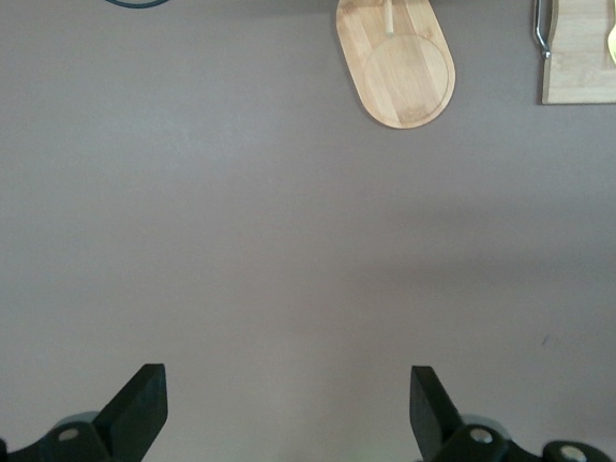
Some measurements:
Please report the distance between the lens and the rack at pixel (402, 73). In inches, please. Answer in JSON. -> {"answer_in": 22.8}
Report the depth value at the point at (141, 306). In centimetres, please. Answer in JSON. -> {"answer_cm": 66.2}
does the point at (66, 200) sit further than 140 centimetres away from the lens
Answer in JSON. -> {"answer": false}
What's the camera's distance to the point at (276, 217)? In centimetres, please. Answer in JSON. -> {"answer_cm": 63.0}
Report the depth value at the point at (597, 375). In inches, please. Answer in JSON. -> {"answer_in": 25.6}
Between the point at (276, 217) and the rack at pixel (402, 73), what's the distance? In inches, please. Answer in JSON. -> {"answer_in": 10.8}
